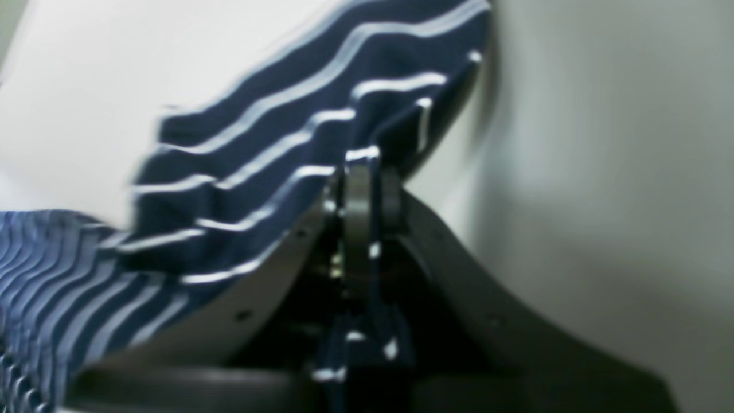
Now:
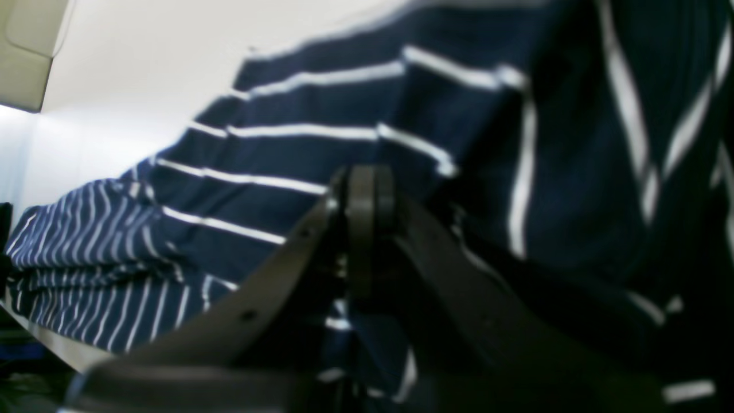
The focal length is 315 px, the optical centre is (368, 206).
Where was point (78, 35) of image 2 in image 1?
[25, 97]
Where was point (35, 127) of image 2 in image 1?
out of view
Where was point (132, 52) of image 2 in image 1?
[84, 175]
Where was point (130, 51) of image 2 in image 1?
[82, 171]
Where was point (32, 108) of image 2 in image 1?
out of view
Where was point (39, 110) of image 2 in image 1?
out of view
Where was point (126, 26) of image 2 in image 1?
[81, 133]
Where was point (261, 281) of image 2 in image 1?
on the gripper
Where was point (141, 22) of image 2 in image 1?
[99, 141]
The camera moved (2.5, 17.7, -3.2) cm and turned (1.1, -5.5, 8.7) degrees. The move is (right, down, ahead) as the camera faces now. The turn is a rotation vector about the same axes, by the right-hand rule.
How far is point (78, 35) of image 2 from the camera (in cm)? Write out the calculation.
In image 1: (25, 97)
Lens distortion: too large to triangulate
Depth by eye ≈ 42.9 cm
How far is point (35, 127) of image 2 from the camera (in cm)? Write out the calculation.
In image 1: out of view, so can't triangulate
Depth by eye ≈ 49.2 cm
